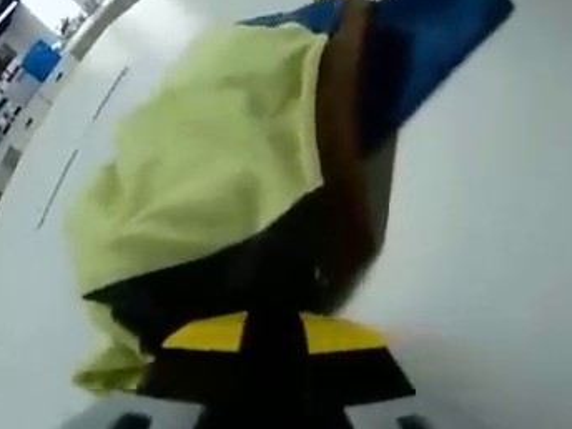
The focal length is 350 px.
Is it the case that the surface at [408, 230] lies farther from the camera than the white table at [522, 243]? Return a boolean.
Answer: True
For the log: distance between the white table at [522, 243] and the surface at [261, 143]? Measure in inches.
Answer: Roughly 4.3 in.
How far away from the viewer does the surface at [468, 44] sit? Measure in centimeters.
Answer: Roughly 14.6 cm.
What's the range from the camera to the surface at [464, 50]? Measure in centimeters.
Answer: Roughly 14.7 cm.
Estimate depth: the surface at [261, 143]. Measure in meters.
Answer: Roughly 0.140 m.
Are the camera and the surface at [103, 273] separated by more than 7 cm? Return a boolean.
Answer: True
